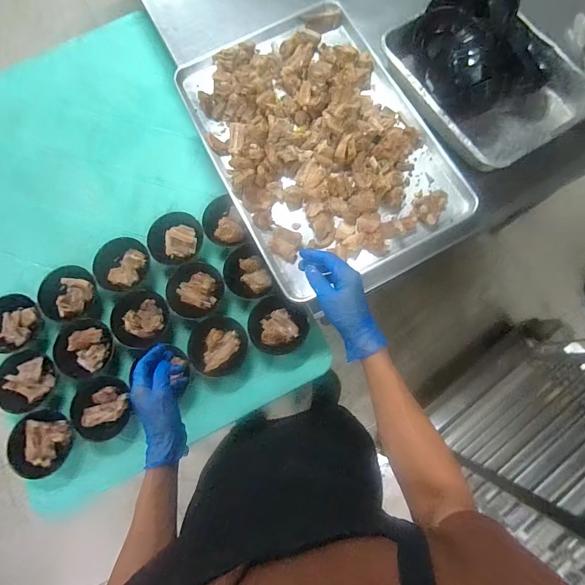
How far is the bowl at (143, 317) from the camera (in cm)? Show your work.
Endpoints: (142, 289), (141, 352)
Physical size ≈ 15.4 cm
Size in pixels = √((142 - 141)² + (352 - 289)²) = 63 px
Focal length ≈ 340 px
Depth = focal length × physical size / size in pixels = 340 × 15.4 / 63 = 83.1 cm
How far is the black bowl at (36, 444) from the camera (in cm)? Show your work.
Endpoints: (40, 409), (40, 479)
Physical size ≈ 15.4 cm
Size in pixels = 479 - 409 = 70 px
Depth = focal length × physical size / size in pixels = 340 × 15.4 / 70 = 74.8 cm
